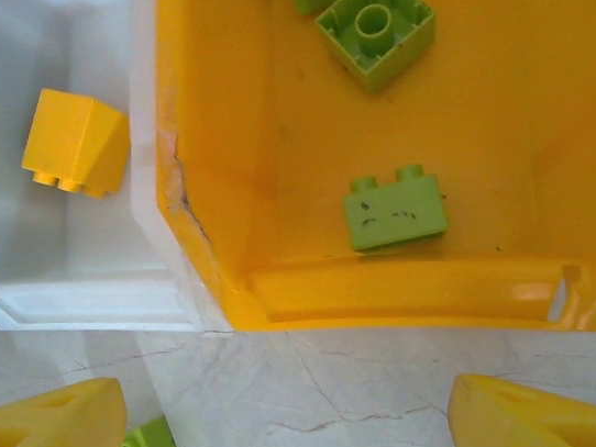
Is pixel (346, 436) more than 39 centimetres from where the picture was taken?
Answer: no
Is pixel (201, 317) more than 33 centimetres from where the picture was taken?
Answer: no
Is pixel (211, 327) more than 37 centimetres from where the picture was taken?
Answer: no
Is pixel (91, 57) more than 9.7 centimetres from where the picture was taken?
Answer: yes
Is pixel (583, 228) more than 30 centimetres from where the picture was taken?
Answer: no
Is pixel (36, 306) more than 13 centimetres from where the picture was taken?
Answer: yes
